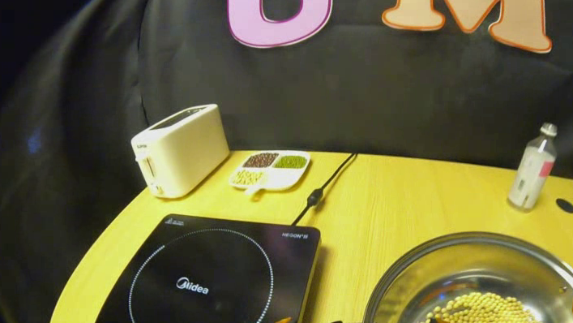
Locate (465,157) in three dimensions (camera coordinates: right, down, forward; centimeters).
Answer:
(39.0, -2.7, 47.9)

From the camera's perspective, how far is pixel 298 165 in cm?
52.9

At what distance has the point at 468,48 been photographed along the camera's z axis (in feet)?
1.186

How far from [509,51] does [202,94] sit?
2.317ft

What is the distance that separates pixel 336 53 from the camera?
18.88 inches

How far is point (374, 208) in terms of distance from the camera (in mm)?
387

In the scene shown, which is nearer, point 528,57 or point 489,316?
point 489,316

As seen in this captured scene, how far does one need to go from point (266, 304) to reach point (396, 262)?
0.134m

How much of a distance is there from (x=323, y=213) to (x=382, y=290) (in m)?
0.218

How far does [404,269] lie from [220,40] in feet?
2.110

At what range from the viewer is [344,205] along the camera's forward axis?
1.339ft

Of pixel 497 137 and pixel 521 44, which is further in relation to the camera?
pixel 497 137

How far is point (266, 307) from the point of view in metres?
0.208

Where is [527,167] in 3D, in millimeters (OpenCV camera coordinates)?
(383, -14, 290)

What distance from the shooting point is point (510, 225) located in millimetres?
296

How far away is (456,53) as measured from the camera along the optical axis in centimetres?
37.9

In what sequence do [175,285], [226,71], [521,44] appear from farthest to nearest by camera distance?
1. [226,71]
2. [521,44]
3. [175,285]

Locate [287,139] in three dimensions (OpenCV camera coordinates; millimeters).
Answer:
(0, -62, 635)

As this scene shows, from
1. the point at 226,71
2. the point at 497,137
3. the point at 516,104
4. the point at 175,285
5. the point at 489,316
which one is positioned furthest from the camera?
the point at 226,71

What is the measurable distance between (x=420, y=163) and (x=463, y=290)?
0.360m

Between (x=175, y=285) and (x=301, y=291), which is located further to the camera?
(x=175, y=285)

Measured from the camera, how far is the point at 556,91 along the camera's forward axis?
30.0 cm

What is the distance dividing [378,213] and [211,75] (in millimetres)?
544
